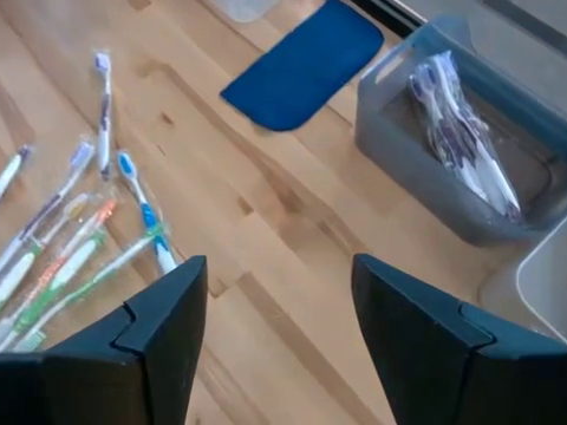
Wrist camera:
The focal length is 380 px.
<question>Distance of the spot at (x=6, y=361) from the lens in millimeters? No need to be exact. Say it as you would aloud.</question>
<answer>thirty-three millimetres</answer>
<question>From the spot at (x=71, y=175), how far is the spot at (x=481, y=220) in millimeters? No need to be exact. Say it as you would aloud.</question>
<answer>four hundred fourteen millimetres</answer>
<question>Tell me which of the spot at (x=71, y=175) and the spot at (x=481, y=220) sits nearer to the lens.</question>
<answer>the spot at (x=481, y=220)</answer>
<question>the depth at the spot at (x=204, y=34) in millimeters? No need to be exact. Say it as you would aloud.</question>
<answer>four hundred seventy-six millimetres</answer>
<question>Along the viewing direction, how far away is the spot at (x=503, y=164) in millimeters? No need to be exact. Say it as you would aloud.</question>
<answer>four hundred nine millimetres</answer>
